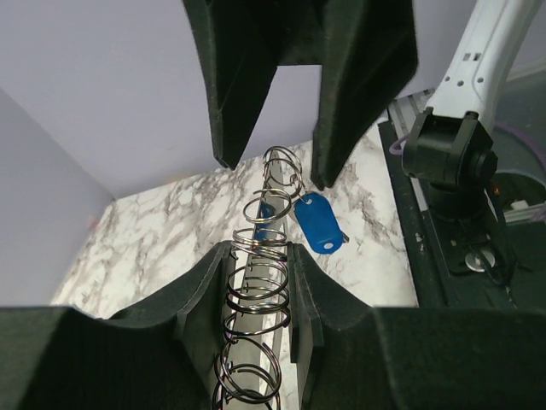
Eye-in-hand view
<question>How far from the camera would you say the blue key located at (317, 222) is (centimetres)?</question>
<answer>around 19.3 centimetres</answer>
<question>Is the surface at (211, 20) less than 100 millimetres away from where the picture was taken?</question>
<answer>no</answer>
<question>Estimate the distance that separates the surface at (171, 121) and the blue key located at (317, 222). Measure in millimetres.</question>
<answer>around 634 millimetres</answer>
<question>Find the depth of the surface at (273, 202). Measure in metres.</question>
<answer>around 0.169 metres</answer>
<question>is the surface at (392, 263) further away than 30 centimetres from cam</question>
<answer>yes</answer>
